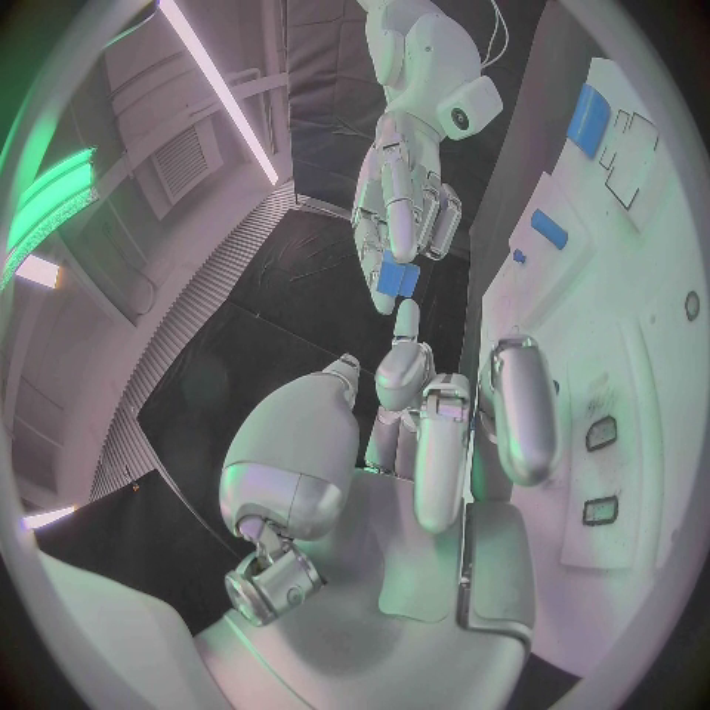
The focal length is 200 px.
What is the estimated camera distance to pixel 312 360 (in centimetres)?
82.1

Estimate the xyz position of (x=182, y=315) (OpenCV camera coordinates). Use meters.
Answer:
(-1.118, -0.208, 0.984)

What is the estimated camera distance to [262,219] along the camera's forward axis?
1281 mm

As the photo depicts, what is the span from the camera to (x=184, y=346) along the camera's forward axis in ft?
2.786

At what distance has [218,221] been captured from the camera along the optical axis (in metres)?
1.313

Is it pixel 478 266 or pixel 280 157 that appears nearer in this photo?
pixel 478 266

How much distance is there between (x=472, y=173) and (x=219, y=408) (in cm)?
145.6

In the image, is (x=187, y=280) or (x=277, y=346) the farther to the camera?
(x=187, y=280)

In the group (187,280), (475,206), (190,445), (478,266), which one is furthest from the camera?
(187,280)

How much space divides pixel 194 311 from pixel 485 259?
1.437m

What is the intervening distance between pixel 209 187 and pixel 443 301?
2395 millimetres

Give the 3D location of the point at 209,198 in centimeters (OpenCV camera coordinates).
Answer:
(-146.5, -124.1, 142.8)

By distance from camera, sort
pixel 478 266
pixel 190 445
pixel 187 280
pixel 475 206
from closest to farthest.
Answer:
pixel 478 266 → pixel 190 445 → pixel 475 206 → pixel 187 280

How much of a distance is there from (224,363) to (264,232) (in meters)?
0.812

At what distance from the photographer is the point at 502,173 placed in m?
0.360

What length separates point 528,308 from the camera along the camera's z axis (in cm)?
17.7

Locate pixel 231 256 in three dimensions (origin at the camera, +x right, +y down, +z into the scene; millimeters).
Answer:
(-863, -545, 1147)

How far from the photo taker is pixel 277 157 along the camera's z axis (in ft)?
5.685

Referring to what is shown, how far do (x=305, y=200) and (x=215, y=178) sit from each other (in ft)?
4.370

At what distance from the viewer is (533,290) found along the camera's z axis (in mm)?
174

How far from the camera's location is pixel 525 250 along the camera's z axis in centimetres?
20.1

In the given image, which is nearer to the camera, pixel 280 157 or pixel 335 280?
pixel 335 280

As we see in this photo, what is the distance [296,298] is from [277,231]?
1.804 ft
